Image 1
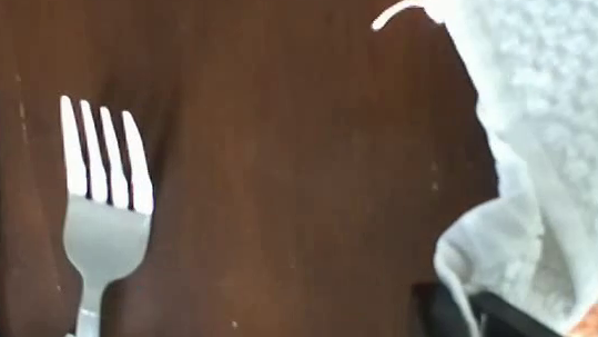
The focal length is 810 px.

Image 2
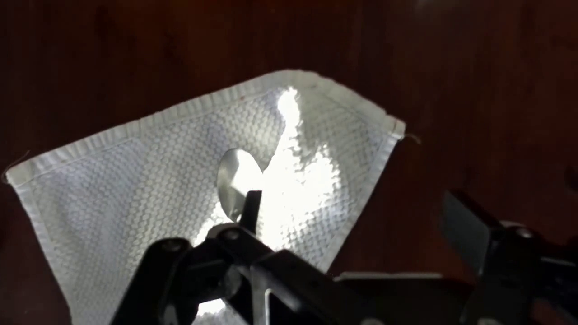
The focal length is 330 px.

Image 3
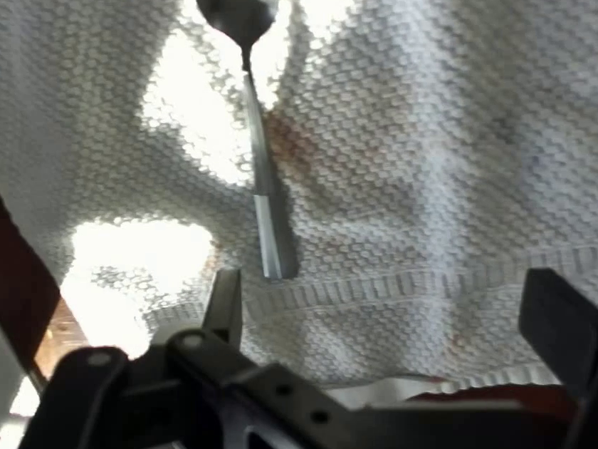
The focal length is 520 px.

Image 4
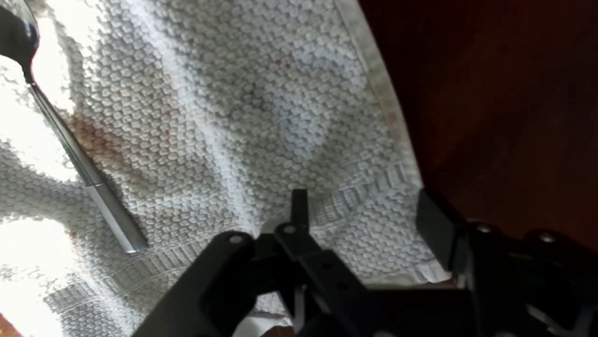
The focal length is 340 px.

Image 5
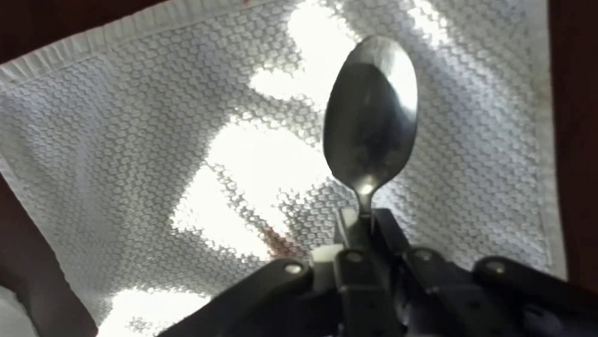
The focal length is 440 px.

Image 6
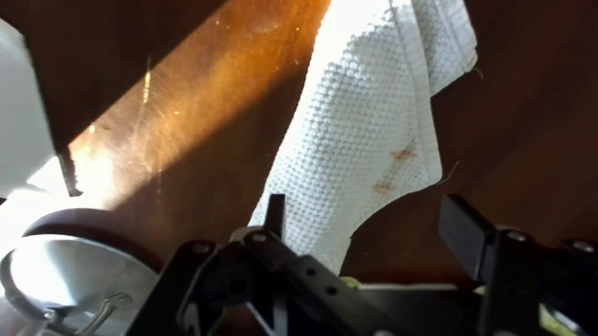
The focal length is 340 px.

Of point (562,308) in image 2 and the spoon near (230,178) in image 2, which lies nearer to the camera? point (562,308) in image 2
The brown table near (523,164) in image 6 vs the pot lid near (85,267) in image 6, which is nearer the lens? the brown table
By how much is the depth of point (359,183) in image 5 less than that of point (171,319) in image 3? 4.4 inches
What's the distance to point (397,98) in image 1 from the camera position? 9.1 inches
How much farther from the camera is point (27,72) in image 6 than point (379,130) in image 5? 2.9 inches
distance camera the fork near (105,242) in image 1 10.2 inches
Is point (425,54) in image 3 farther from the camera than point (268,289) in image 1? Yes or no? no
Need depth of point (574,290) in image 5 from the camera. 4.4 inches
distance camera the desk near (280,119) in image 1 9.4 inches
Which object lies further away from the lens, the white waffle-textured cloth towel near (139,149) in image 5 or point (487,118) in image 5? the white waffle-textured cloth towel near (139,149) in image 5
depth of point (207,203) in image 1 9.9 inches
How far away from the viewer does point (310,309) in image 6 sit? 3.2 inches
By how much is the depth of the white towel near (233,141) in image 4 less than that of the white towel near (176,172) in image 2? 2.7 inches
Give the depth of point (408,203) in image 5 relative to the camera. 8.4 inches
